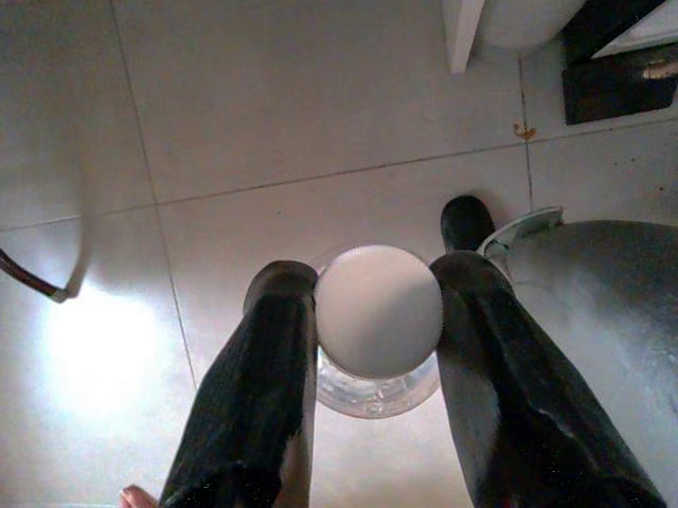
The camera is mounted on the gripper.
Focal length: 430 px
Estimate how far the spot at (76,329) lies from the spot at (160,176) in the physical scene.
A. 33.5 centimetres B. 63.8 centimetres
A.
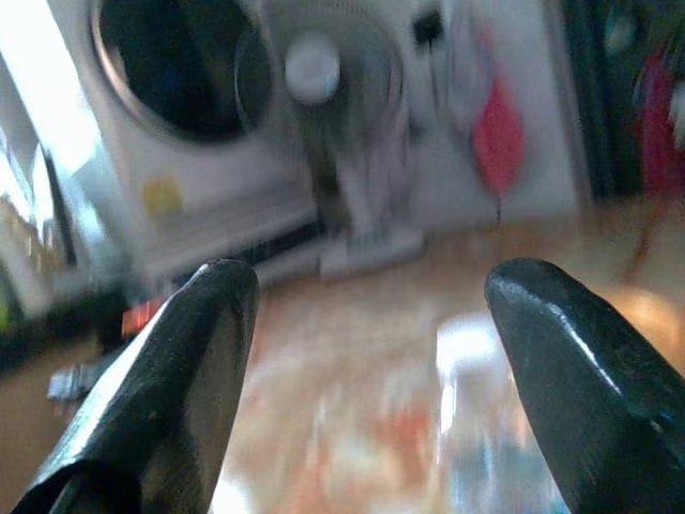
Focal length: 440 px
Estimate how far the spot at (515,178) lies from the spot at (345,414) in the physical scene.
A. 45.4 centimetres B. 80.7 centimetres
B.
